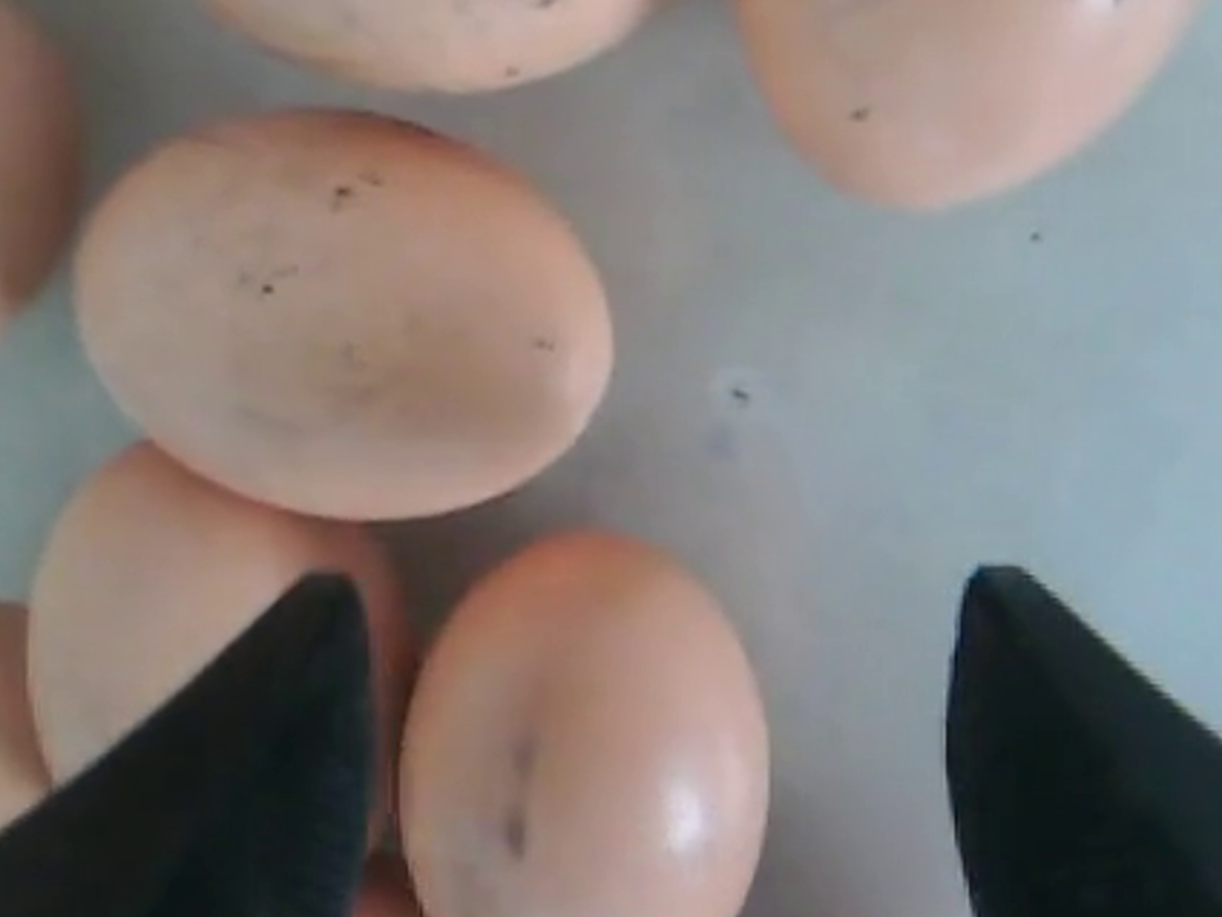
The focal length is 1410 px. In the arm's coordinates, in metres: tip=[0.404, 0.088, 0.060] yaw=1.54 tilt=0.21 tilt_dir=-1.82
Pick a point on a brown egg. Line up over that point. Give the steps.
Brown egg: pixel (587, 740)
Going straight down, the gripper lands at: (751, 399)
Error right in the picture ~ -0.009 m
Error up in the picture ~ -0.019 m
Picture right, in the arm's axes = (cos(yaw), sin(yaw)) = (cos(1.54), sin(1.54)) = (0.031, 1.000)
Picture up, in the arm's axes = (-sin(yaw), cos(yaw)) = (-1.000, 0.031)
Move = error right * picture right + error up * picture up = -0.009 * (0.031, 1.000) + (-0.019) * (-1.000, 0.031) = (0.019, -0.010) m
Target = tip + move = (0.404, 0.088) + (0.019, -0.010) = (0.423, 0.078) m
Distance to move = sqrt(0.019**2 + (-0.010)**2) = 0.021 m
Lined up before moving (within 0.02 m)? 0.021 >= 0.02, so no
